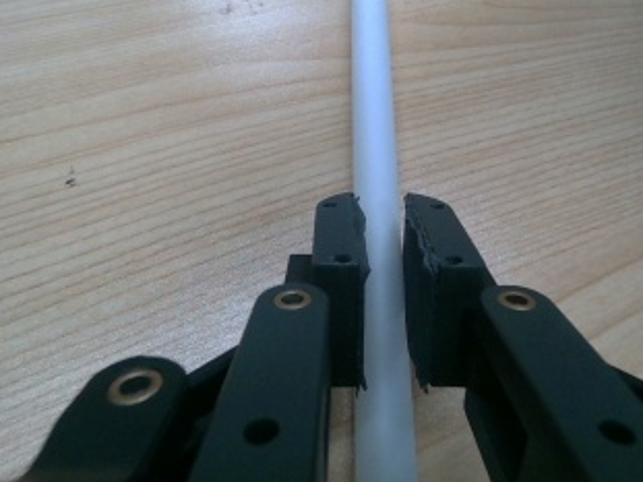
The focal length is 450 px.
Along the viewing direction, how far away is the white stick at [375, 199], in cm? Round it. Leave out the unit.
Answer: 11
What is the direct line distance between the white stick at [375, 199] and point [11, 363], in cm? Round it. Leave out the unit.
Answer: 9
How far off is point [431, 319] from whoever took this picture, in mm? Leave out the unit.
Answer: 79
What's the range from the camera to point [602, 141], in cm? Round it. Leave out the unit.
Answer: 13
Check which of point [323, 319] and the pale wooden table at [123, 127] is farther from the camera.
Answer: pale wooden table at [123, 127]
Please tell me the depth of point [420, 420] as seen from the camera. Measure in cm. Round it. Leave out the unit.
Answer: 9
